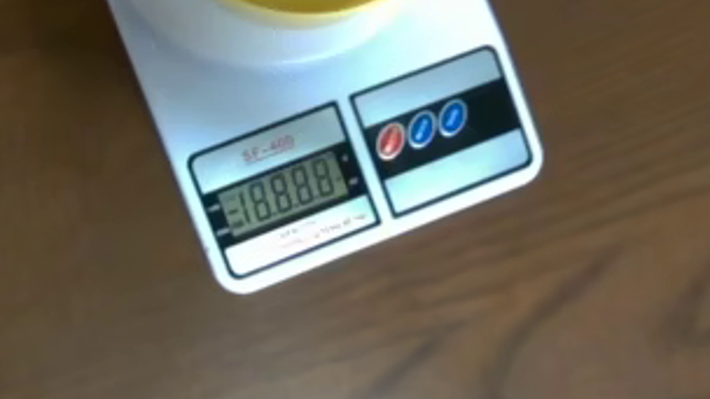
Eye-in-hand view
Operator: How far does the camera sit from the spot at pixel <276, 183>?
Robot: 31.5 cm
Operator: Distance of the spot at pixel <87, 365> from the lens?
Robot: 30.8 cm
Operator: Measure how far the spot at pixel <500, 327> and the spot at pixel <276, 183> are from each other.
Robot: 11.9 cm
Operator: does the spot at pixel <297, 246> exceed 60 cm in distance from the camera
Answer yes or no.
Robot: no
